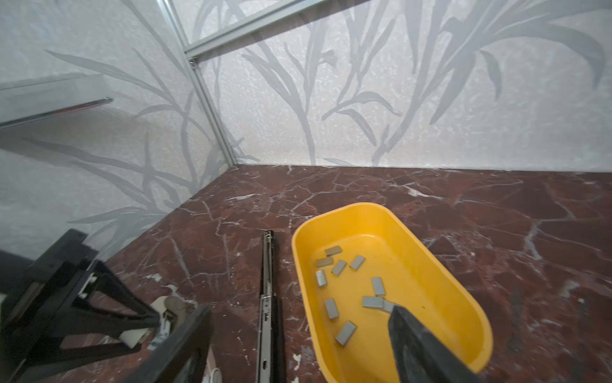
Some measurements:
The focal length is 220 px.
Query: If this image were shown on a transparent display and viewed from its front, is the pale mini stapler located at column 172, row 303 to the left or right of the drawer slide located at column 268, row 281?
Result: left
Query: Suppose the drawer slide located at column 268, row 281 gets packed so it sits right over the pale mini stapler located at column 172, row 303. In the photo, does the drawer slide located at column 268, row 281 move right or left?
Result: left
